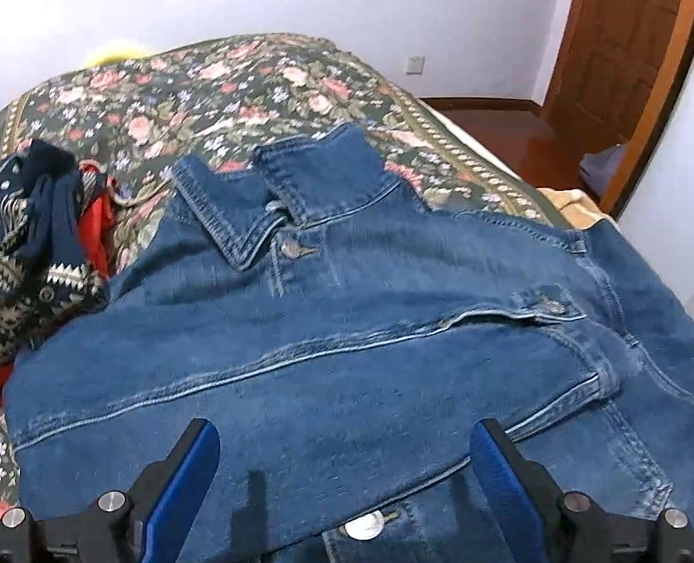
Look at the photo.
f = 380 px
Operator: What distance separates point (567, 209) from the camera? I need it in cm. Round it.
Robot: 37 cm
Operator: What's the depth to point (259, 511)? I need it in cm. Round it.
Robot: 14 cm
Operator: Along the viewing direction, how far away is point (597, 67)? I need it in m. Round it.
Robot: 1.33 m
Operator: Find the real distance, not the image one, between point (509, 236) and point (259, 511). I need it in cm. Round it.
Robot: 28 cm
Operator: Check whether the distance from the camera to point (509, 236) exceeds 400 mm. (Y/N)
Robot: N
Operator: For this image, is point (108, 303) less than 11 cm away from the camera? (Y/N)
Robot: N
